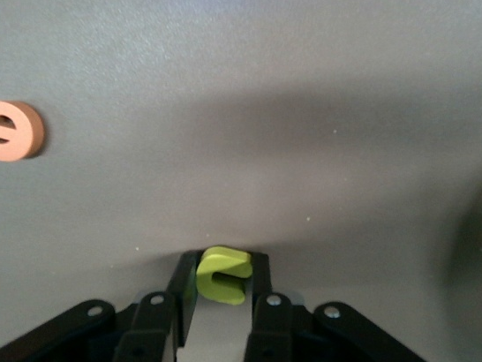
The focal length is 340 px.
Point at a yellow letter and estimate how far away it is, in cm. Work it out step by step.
Location: (224, 274)
Edge pixels: (217, 301), (229, 248)
Apparent span = sqrt((229 - 217)**2 + (301 - 248)**2) = 54 px
True span ~ 2.4 cm
Distance = focal length * true span / apparent span = 340 * 2.4 / 54 = 15.1 cm
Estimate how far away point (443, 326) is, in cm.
16.3
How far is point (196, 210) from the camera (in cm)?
15.5
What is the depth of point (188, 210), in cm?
15.6
